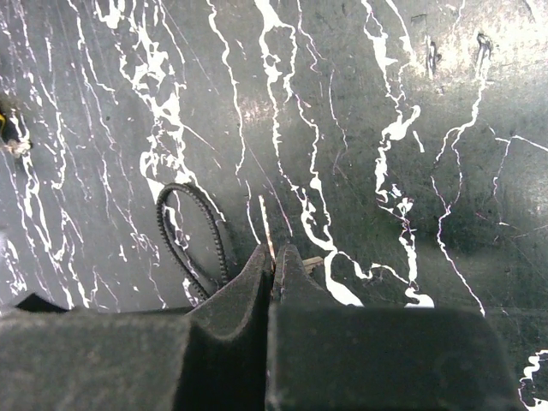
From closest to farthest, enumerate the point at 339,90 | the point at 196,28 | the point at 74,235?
the point at 339,90, the point at 196,28, the point at 74,235

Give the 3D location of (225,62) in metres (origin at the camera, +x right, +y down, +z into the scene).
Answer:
(-0.030, -0.089, 0.234)

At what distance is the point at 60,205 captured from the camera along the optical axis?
386mm

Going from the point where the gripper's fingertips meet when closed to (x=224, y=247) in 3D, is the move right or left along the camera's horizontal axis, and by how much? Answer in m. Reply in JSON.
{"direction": "left", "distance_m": 0.037}

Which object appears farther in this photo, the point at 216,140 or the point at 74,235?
the point at 74,235

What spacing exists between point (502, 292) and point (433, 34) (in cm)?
12.9

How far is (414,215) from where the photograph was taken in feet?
0.629

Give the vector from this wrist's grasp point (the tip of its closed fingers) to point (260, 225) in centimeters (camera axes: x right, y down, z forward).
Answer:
(-1.0, -0.6, 10.1)

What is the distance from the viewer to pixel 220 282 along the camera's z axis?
28.5 cm

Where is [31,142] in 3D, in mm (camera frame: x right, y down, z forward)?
(-244, -63, 386)

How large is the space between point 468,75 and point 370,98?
47 millimetres

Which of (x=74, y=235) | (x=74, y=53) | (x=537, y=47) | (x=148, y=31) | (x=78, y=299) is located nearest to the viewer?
(x=537, y=47)

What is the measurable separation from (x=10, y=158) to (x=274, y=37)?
0.357 meters

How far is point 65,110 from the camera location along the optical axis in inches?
13.41

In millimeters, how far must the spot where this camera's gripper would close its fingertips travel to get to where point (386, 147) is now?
87

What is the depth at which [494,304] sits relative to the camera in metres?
0.180

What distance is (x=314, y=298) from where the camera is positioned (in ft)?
0.285

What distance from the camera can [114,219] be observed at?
1.119 feet

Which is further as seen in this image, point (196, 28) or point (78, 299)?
point (78, 299)

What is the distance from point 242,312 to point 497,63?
0.155 m

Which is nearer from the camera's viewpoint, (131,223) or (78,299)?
(131,223)

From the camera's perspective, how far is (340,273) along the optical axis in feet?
0.740

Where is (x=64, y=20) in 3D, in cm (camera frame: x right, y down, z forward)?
(-16.9, -14.9, 31.0)

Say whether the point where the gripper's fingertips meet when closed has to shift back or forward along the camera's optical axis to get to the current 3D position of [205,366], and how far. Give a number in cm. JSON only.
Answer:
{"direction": "back", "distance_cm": 10.1}

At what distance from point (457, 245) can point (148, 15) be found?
246 millimetres

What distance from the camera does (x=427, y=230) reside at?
7.48 inches

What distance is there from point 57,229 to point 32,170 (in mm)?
66
